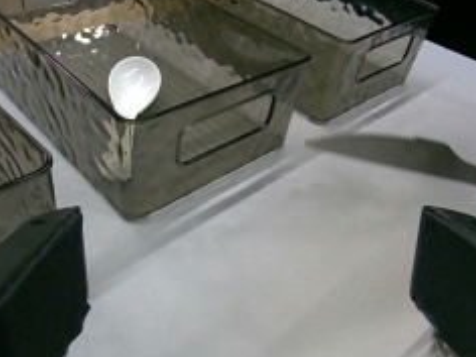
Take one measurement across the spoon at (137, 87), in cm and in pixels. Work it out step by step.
Real size ≈ 3.9 cm
Endpoints: (109, 87), (158, 87)
Apparent size = 158 − 109 = 49 px
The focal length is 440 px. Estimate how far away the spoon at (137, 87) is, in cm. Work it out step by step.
Depth = focal length × real size / apparent size = 440 × 3.9 / 49 = 35.0 cm
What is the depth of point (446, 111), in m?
0.422
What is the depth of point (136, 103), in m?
0.344
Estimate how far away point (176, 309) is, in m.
0.235
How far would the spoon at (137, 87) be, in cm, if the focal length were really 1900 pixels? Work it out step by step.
Depth = focal length × real size / apparent size = 1900 × 3.9 / 49 = 151.2 cm
